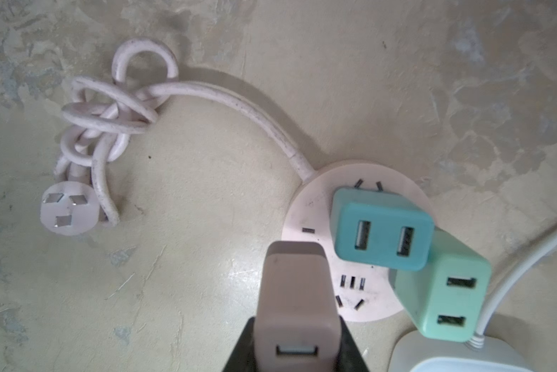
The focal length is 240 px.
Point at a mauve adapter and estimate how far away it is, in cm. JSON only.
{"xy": [296, 282], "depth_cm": 8.2}
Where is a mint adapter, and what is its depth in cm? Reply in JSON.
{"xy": [443, 290], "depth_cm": 10.6}
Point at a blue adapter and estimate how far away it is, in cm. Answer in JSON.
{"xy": [381, 229], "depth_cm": 10.3}
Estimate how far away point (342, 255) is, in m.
0.106
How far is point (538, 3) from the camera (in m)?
0.145
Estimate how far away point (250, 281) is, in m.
0.196
